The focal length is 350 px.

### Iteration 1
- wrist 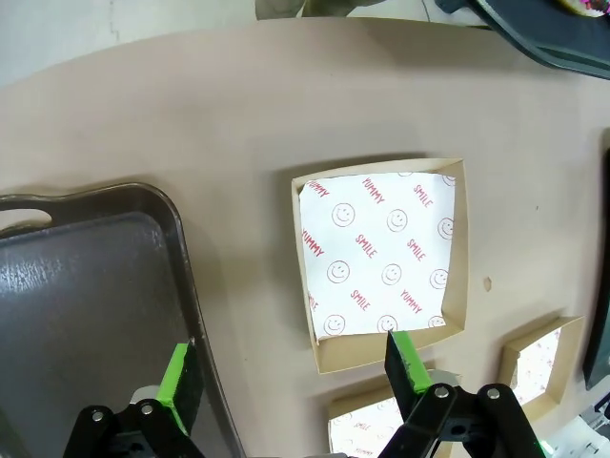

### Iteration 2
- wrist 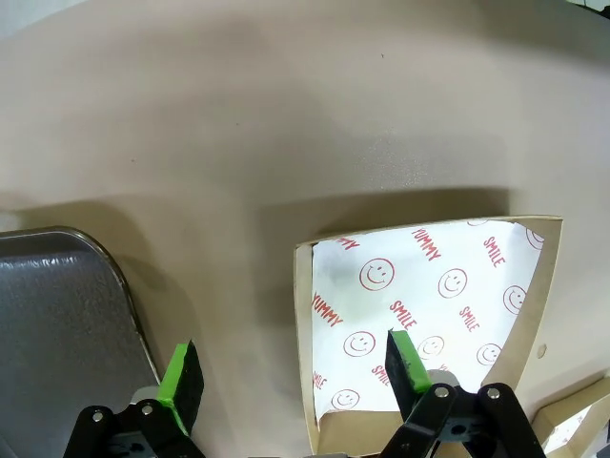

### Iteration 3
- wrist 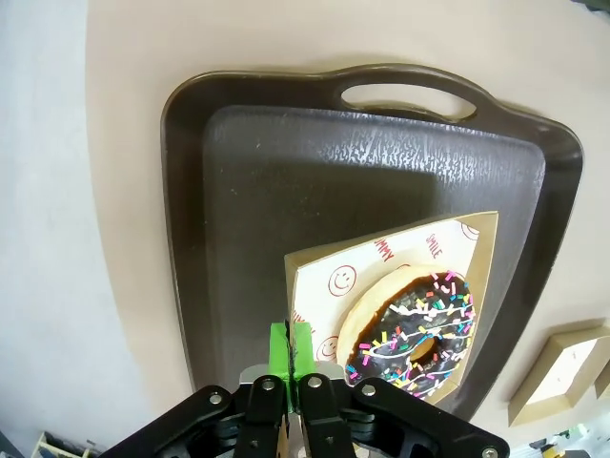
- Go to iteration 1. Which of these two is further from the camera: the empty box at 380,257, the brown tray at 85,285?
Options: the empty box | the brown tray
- the empty box
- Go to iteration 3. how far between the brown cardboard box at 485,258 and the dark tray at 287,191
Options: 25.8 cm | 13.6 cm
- 13.6 cm
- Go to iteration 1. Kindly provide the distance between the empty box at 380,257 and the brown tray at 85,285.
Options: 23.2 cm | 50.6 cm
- 23.2 cm
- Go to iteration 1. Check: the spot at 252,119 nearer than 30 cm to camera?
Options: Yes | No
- Yes
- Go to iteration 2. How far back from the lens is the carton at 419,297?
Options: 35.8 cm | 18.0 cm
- 18.0 cm
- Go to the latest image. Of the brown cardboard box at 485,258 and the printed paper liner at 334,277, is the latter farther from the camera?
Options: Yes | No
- No
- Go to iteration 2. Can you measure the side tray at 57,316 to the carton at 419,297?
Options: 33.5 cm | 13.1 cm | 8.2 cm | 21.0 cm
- 21.0 cm
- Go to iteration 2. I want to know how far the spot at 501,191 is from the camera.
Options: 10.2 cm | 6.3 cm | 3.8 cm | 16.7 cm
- 16.7 cm
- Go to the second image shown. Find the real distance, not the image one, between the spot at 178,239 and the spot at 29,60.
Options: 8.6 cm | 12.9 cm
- 12.9 cm
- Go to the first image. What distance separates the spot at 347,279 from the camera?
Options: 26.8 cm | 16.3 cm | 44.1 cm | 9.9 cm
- 26.8 cm
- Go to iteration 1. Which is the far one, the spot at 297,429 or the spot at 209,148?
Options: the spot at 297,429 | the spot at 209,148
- the spot at 297,429
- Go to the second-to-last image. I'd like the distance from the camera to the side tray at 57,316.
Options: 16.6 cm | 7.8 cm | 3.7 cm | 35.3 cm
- 16.6 cm
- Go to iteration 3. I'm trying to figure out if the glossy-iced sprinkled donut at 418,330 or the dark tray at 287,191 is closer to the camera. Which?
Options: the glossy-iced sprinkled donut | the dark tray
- the glossy-iced sprinkled donut
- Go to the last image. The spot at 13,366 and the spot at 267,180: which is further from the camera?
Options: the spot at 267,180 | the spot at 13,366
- the spot at 13,366
